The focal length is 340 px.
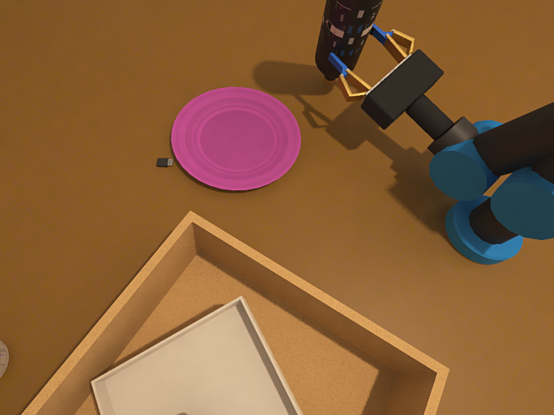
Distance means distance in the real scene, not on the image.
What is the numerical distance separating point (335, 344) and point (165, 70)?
26.43 inches

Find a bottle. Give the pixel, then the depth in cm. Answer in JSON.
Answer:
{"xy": [344, 33], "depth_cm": 56.4}

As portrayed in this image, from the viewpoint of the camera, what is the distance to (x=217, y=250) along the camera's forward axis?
0.528 metres

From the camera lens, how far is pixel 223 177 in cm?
64.0

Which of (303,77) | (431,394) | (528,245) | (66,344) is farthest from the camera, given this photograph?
(303,77)

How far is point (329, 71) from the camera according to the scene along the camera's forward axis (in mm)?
682

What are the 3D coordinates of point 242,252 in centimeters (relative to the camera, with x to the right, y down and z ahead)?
(-4.7, 6.2, 46.5)

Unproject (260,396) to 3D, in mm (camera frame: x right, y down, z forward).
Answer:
(-21, 237, 421)

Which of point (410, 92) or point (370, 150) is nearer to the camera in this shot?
point (410, 92)

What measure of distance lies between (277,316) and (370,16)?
0.499 meters

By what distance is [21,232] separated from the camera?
0.569 meters

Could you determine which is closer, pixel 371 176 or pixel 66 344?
pixel 66 344

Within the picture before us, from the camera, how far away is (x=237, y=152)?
0.677 metres

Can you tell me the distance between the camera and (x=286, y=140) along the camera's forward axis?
693 millimetres

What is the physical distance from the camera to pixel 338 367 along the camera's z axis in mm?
520

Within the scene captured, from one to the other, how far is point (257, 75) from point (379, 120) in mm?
325

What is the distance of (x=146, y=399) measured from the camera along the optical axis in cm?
42.9

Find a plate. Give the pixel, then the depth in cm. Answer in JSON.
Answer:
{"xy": [235, 138], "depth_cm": 69.2}

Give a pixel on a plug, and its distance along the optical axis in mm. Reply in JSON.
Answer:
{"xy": [164, 162], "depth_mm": 647}

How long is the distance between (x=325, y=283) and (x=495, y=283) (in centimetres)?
31.3
